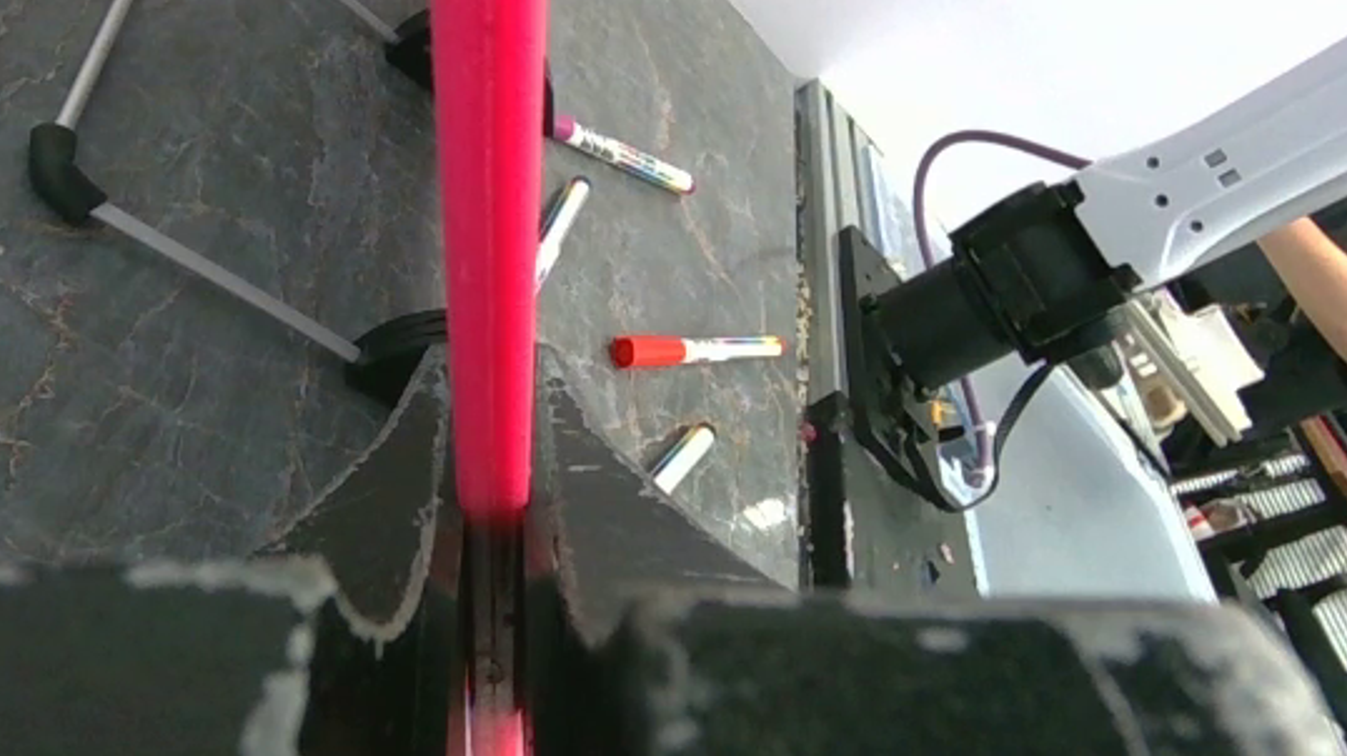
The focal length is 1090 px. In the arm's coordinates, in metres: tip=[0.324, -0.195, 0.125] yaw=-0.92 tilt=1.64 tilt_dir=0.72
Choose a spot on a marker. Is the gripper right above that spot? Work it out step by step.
Marker: pixel (572, 136)
Going straight down, the gripper lands at: (94, 647)
Error right in the image ≈ 0.146 m
Error up in the image ≈ 0.272 m
Image right, in the arm's axes = (cos(yaw), sin(yaw)) = (cos(-0.92), sin(-0.92)) = (0.606, -0.796)
Image up, in the arm's axes = (-sin(yaw), cos(yaw)) = (0.796, 0.606)
Move = error right × image right + error up × image up = 0.146 × (0.606, -0.796) + 0.272 × (0.796, 0.606) = (0.305, 0.049) m
Target = tip + move = (0.324, -0.195) + (0.305, 0.049) = (0.629, -0.146) m
Distance to move = √(0.305² + 0.049²) = 0.309 m
Lined up (within 0.02 m)? 0.309 ≥ 0.02, so no
